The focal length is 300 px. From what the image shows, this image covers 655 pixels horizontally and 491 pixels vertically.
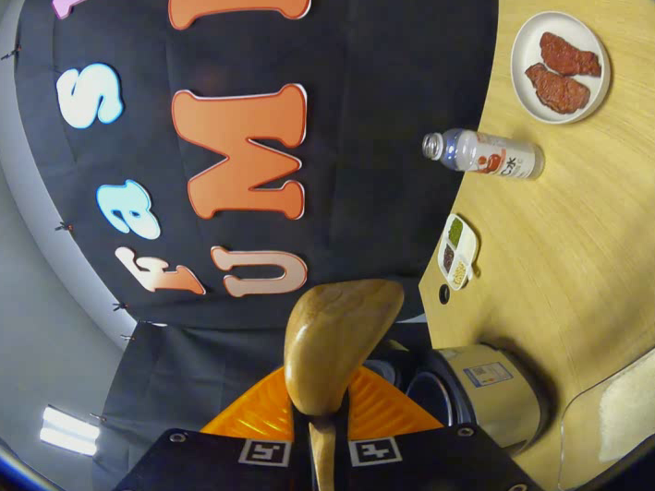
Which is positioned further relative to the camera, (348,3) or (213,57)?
(213,57)

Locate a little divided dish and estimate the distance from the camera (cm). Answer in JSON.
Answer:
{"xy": [457, 249], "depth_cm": 64.3}

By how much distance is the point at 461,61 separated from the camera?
450 millimetres

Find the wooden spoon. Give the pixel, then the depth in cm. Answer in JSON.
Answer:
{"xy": [337, 341], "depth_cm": 8.7}

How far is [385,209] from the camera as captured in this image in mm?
743

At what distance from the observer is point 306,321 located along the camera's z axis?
0.087 m

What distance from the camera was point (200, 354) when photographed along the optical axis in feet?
3.580

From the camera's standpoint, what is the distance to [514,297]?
1.437ft

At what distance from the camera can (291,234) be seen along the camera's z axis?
0.811 m

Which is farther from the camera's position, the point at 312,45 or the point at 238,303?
the point at 238,303

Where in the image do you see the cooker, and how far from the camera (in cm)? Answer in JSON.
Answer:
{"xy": [481, 391], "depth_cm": 27.9}

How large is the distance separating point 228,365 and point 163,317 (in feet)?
1.280

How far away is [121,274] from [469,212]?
47.26 inches

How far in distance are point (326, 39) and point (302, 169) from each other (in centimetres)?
33.9

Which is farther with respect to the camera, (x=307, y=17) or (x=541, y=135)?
(x=307, y=17)

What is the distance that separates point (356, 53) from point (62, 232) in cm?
122.1

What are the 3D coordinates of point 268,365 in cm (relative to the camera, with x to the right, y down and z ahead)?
(-22.2, 53.1, 104.6)

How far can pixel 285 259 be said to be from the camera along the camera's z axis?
2.862 ft

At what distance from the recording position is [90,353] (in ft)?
4.340

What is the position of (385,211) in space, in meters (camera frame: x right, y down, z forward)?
(0.151, -0.097, 0.750)
